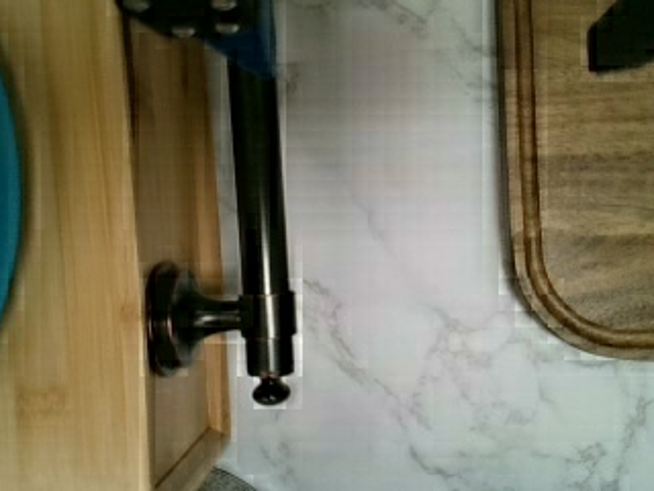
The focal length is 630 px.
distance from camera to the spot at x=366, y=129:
352 millimeters
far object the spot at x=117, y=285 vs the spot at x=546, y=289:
the spot at x=546, y=289
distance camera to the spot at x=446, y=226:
350 millimeters
